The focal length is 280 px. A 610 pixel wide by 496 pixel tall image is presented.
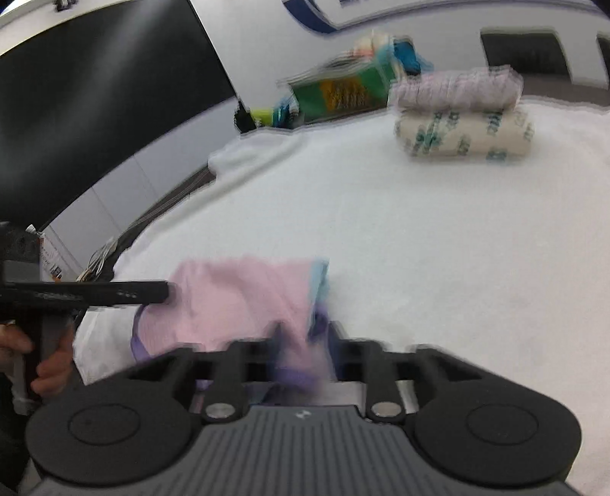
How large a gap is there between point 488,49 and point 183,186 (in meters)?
1.611

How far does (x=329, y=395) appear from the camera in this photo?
0.138 m

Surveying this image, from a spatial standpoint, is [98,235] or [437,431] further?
[98,235]

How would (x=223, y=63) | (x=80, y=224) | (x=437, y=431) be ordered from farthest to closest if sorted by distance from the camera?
(x=223, y=63) > (x=80, y=224) > (x=437, y=431)

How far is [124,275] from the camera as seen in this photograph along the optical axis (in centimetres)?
43.2

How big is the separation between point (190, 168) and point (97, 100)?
103.0 centimetres

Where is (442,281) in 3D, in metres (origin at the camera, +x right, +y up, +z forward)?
(0.095, -0.014, 0.183)

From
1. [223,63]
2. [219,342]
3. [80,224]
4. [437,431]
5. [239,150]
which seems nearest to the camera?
[437,431]

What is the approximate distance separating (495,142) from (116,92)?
7.822ft

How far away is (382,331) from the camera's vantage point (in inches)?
6.83

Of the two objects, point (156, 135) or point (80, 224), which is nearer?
point (80, 224)

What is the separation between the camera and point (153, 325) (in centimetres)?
18.2

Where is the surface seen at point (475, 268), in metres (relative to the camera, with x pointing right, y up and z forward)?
(0.121, -0.005, 0.178)

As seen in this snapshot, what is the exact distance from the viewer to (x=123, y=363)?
24.4 centimetres

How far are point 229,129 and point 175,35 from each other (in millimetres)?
1126

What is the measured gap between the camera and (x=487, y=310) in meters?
0.150

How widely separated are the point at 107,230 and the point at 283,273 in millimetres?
2081

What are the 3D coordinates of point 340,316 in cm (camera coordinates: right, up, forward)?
(2.4, -3.9, 19.6)

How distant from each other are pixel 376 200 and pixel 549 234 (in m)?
0.181

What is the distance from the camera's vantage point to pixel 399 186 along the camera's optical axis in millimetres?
300

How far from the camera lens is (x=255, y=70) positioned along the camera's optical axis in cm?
256.7

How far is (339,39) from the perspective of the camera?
2.049m

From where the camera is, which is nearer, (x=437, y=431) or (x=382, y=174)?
(x=437, y=431)
